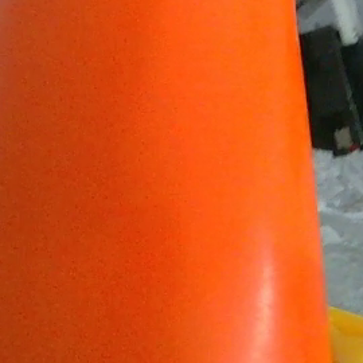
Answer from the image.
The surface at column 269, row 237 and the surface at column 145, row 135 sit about 0.02 m from each other.
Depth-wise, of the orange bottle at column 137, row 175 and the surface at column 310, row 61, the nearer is the orange bottle at column 137, row 175.
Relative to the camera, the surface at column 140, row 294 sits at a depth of 0.06 m.
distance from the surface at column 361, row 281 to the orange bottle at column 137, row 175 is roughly 0.49 m
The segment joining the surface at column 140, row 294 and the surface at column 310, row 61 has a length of 0.23 m.
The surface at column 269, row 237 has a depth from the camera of 0.06 m.
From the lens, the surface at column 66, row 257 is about 0.06 m away.
